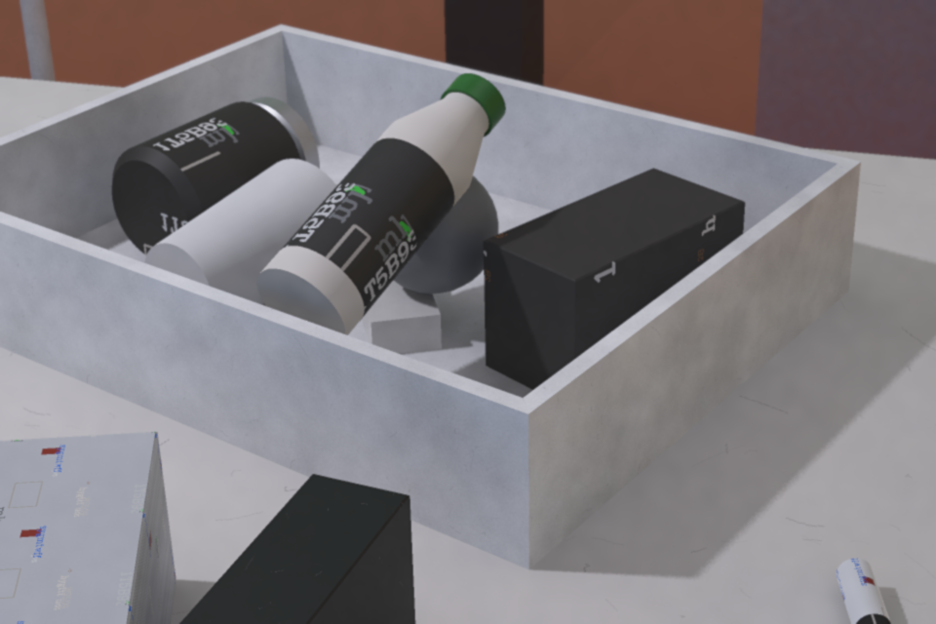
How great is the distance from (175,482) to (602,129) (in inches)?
13.17

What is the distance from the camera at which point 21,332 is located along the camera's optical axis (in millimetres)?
857

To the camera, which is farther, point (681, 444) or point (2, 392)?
point (2, 392)

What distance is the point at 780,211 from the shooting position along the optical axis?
823mm

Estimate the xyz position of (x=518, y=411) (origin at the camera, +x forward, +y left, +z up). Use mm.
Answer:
(666, -20, -39)

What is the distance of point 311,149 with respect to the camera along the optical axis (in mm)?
974

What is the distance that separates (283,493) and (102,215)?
12.10 inches

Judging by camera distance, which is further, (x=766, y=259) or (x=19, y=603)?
(x=766, y=259)

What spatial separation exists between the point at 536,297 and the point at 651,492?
10.9 cm

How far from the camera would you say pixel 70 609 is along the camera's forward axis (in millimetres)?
566

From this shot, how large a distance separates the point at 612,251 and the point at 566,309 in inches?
1.50

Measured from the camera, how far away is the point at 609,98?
344.1 centimetres

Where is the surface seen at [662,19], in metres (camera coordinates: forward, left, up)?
(3.877, -0.443, 0.668)

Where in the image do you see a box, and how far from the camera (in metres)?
(595,268), 0.778 metres

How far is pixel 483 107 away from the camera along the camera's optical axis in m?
0.821

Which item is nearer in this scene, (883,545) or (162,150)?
(883,545)

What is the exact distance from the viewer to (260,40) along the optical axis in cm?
106.3

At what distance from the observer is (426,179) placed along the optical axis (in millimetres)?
781
